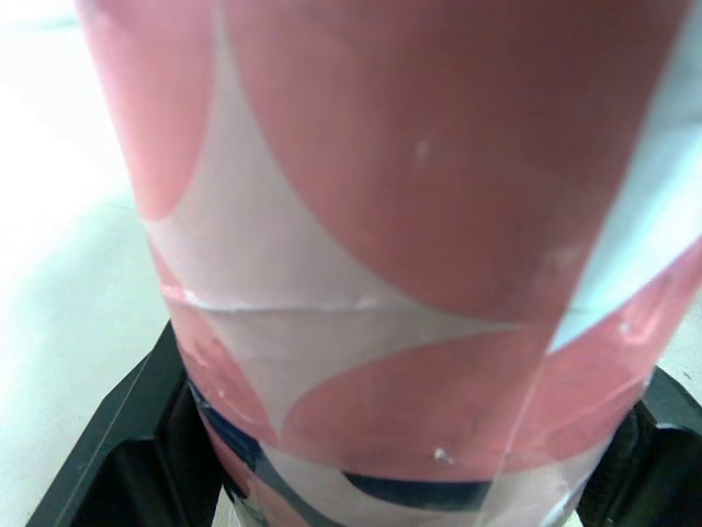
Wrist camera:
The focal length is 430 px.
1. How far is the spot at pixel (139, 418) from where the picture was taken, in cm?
Roughly 6.0 centimeters
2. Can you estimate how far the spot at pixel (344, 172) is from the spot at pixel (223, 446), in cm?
Roughly 4.4 centimeters
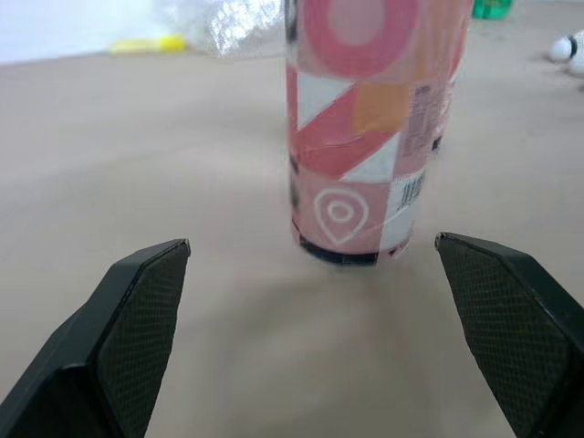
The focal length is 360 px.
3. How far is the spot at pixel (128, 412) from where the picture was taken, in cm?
Roughly 6.3 centimeters
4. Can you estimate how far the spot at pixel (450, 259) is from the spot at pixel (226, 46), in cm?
Roughly 47.4 centimeters
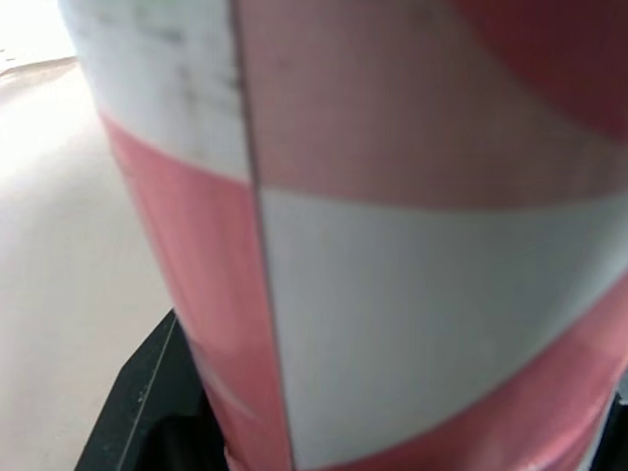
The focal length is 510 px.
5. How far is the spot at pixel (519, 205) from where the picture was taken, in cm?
Roughly 4.9 centimeters
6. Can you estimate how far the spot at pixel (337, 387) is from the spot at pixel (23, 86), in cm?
Roughly 21.8 centimeters
